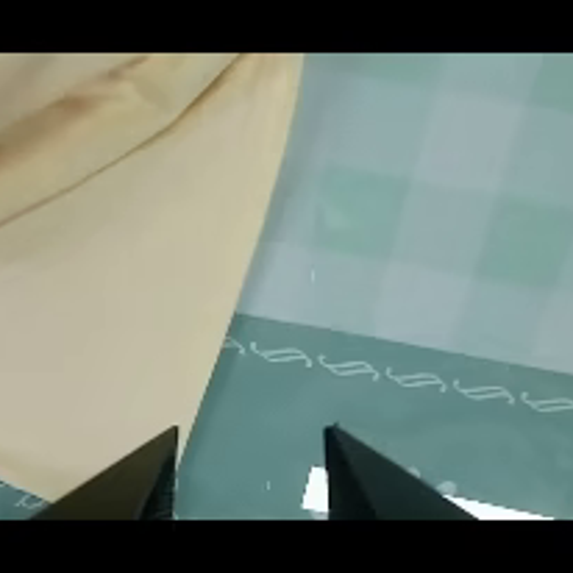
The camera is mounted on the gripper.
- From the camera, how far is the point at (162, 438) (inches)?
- Close to 7.0 in.
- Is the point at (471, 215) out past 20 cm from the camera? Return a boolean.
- true
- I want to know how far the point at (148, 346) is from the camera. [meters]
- About 0.332 m from the camera.
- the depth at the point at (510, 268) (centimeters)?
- That's 33.0 cm.
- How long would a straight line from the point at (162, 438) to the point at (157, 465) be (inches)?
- Somewhere around 0.8 in.
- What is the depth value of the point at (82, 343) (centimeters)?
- Maybe 32.9 cm.
